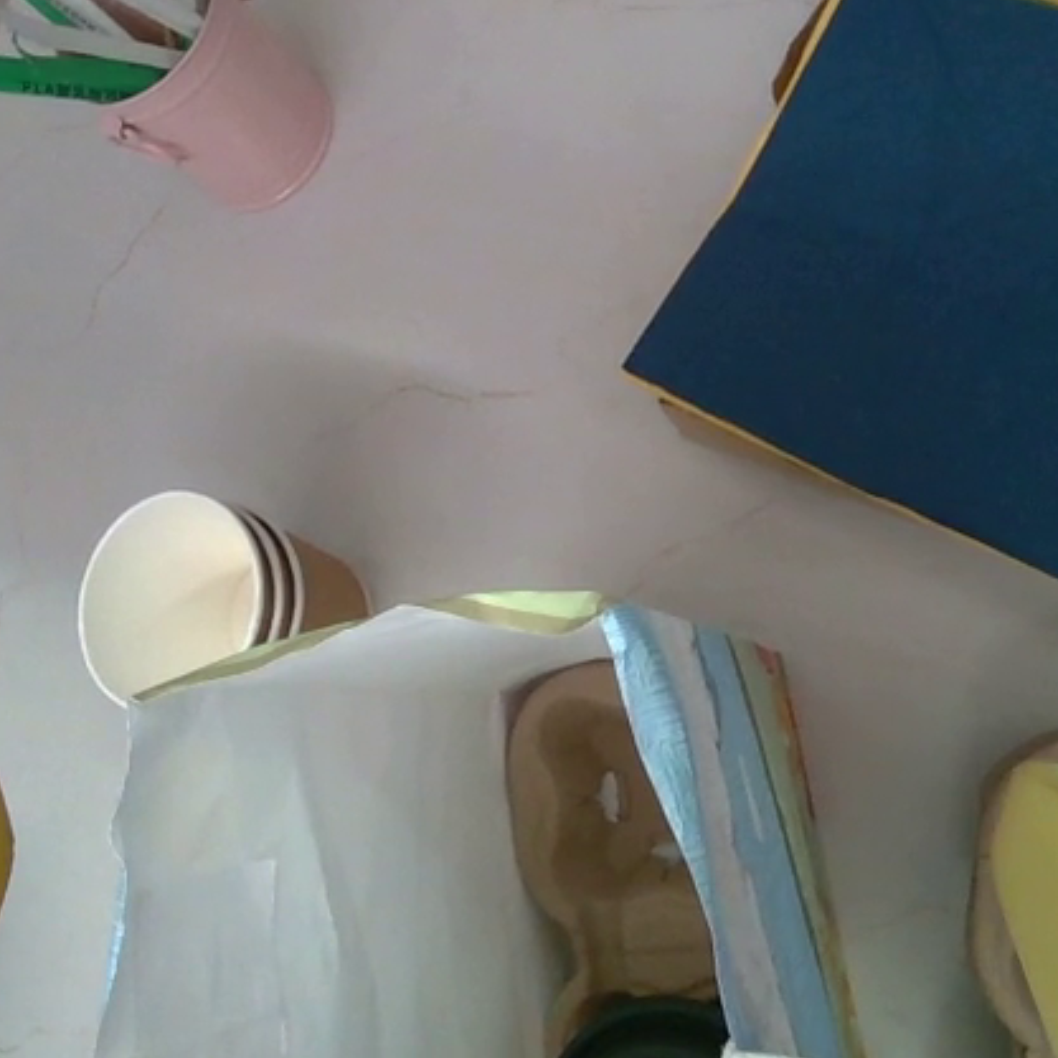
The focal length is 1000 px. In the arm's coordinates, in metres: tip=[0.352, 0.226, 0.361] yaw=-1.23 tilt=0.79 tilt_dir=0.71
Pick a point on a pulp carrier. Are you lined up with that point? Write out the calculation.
Pulp carrier: pixel (602, 825)
Going straight down, the gripper lands at: (664, 775)
Gap right in the picture ≈ -0.077 m
Gap up in the picture ≈ -0.033 m
Picture right, in the arm's axes = (cos(yaw), sin(yaw)) = (cos(-1.23), sin(-1.23)) = (0.334, -0.942)
Picture up, in the arm's axes = (-sin(yaw), cos(yaw)) = (0.942, 0.334)
Move = gap right × picture right + gap up × picture up = -0.077 × (0.334, -0.942) + (-0.033) × (0.942, 0.334) = (-0.057, 0.062) m
Goal = tip + move = (0.352, 0.226) + (-0.057, 0.062) = (0.295, 0.288) m
Distance to move = √((-0.057)² + 0.062²) = 0.084 m
Lined up (within 0.02 m)? 0.084 ≥ 0.02, so no
